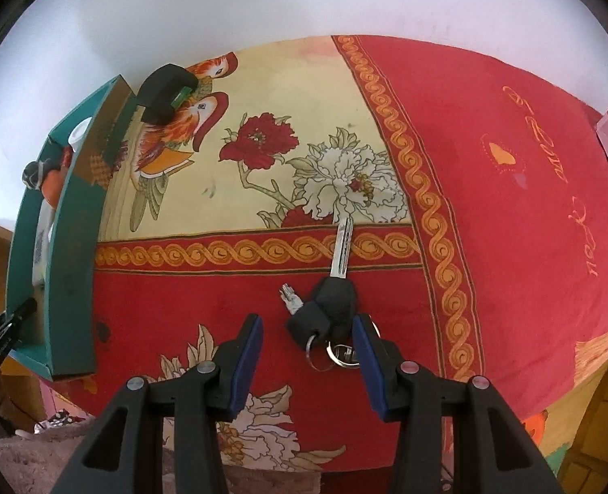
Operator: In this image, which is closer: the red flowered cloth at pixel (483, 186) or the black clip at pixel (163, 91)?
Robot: red flowered cloth
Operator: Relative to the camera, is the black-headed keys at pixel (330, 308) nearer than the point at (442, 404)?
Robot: No.
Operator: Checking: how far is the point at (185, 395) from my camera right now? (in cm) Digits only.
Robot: 6
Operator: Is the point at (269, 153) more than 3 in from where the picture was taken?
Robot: Yes.
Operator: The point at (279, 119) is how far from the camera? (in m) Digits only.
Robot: 0.18
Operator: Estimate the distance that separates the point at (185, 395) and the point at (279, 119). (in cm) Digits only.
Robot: 19
